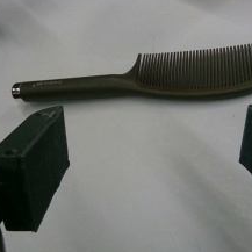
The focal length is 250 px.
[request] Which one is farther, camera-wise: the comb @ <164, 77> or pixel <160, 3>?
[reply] The farther one is pixel <160, 3>.
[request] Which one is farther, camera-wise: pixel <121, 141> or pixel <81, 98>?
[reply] The farther one is pixel <81, 98>.
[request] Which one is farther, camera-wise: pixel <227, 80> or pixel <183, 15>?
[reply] The farther one is pixel <183, 15>.
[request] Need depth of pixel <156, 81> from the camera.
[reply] Around 19.6 cm.
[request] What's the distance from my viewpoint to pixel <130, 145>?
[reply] It's 17.7 cm away.
